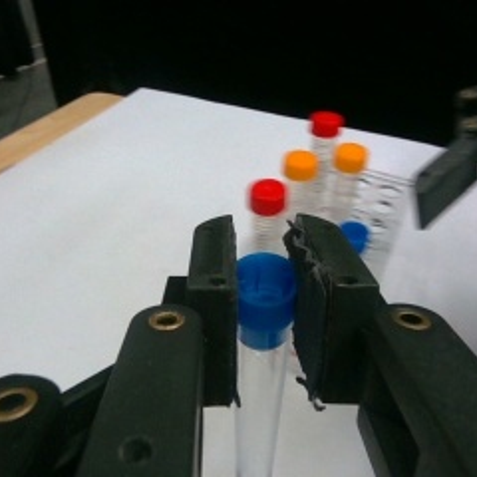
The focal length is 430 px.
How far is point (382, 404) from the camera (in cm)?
6.9
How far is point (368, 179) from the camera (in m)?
0.339
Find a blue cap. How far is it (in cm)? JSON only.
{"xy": [265, 269], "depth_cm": 9.4}
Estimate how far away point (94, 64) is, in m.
1.459
